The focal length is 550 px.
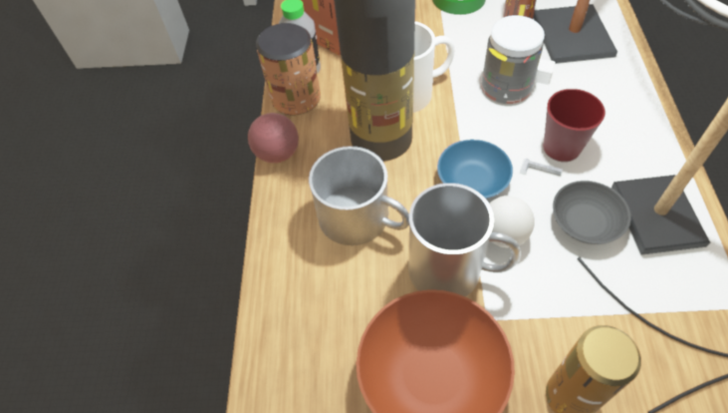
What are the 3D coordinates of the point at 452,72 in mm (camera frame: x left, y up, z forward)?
(-136, 206, 846)

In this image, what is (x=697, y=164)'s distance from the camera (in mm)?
582

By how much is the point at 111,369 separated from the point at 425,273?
116.6cm

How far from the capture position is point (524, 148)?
0.755 m

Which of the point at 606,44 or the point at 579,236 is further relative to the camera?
the point at 606,44

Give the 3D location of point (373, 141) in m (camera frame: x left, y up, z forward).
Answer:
(-0.013, 0.085, 0.723)

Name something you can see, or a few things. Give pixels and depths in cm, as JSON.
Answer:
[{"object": "can", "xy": [593, 372], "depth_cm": 44.8}, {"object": "ball", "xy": [512, 218], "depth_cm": 62.3}, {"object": "bowl", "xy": [435, 367], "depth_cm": 58.8}]

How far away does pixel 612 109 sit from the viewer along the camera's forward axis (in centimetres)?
78.6

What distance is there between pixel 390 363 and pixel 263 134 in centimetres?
32.9

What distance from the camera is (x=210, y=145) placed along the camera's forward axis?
6.097 ft

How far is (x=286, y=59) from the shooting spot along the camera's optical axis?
0.725 meters

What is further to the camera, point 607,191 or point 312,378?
point 607,191

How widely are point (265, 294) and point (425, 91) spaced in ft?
1.181

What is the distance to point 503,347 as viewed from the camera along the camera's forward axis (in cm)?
56.4

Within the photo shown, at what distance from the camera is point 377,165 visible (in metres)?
0.664

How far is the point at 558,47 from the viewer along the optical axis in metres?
0.843

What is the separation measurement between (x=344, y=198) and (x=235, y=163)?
1.163 metres

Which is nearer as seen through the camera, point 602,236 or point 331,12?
point 602,236
